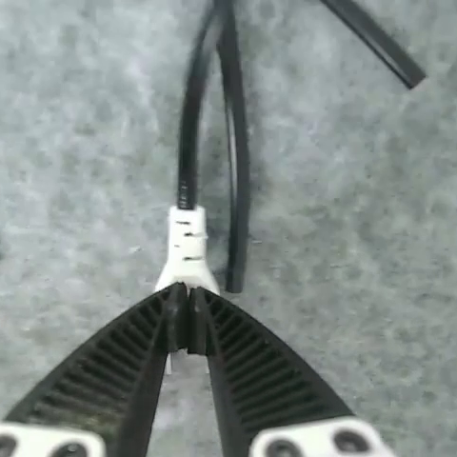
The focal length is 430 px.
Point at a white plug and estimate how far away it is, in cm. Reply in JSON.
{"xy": [188, 243], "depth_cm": 12.9}
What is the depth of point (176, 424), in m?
0.145
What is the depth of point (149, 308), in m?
0.114
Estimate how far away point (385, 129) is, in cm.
12.6
